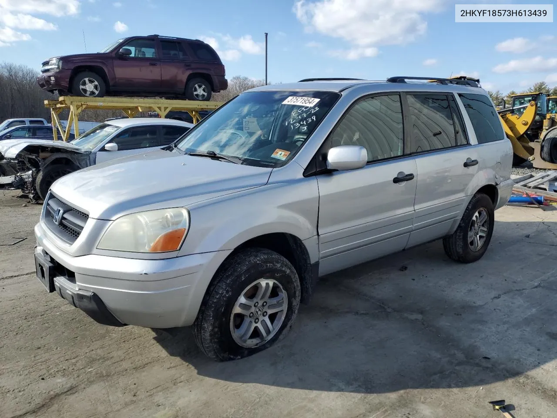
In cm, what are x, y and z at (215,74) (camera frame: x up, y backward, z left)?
(392, -1267, 184)

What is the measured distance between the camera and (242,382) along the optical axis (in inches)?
107

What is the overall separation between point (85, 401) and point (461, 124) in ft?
13.4

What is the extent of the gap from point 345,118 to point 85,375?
2.55 m

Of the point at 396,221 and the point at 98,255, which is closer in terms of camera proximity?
the point at 98,255

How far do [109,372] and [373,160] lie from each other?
2.46 meters

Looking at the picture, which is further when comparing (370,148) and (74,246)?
(370,148)

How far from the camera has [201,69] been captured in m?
12.4

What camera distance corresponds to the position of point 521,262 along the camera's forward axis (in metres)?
4.95

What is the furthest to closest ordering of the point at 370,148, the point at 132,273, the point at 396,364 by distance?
the point at 370,148, the point at 396,364, the point at 132,273

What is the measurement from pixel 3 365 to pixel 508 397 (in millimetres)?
3206

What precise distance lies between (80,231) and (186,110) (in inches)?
413

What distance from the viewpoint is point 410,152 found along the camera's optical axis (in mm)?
3805

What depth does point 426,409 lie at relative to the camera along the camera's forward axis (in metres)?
2.48

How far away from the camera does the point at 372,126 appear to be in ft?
11.7

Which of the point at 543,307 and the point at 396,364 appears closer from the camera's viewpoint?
the point at 396,364

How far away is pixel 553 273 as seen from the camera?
4602 millimetres

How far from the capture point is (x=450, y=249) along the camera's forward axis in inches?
186

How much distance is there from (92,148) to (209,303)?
6659 mm

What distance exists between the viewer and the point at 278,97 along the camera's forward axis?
147 inches

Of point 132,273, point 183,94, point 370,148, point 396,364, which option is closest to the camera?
point 132,273

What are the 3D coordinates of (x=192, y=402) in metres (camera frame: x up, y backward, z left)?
(-1.13, -2.53, 0.50)

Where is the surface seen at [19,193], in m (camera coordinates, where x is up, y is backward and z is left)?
(0.35, -9.77, 5.82)
